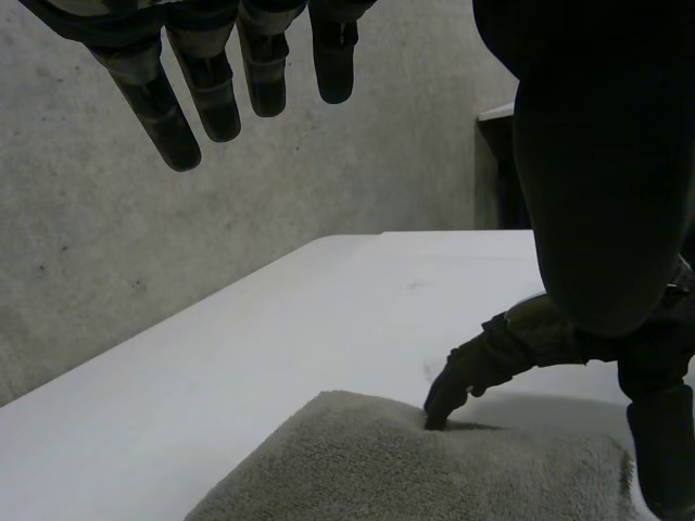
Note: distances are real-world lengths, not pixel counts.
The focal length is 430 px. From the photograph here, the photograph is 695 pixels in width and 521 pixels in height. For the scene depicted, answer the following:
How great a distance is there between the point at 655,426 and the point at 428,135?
1.288 meters

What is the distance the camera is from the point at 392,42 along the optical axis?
121.6 centimetres

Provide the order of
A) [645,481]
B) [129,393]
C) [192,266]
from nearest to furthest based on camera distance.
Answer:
[645,481]
[129,393]
[192,266]

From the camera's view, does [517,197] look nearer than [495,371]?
No

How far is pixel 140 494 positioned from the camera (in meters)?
0.342

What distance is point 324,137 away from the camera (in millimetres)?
1015

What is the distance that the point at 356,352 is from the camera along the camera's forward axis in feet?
1.548

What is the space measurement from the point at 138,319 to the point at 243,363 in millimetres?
288

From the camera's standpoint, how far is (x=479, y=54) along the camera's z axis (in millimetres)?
1670

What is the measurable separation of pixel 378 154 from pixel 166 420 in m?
0.922

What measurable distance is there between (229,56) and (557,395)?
2.591ft

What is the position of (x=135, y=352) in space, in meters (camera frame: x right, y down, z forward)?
(-0.314, 0.130, 0.625)

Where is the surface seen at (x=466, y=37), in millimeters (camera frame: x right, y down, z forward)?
(439, -847, 1579)

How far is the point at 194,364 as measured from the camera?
53.7 centimetres

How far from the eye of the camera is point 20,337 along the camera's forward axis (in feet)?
1.879

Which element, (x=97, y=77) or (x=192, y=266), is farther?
(x=192, y=266)

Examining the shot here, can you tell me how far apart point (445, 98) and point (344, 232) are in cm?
71.8

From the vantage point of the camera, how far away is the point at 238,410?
420 mm

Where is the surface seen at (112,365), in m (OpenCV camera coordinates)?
(-0.334, 0.143, 0.598)

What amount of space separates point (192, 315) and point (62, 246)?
0.215 meters

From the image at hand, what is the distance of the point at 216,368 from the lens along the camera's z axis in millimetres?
514

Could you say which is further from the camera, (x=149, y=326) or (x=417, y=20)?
(x=417, y=20)

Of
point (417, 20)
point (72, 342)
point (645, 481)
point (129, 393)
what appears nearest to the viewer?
point (645, 481)
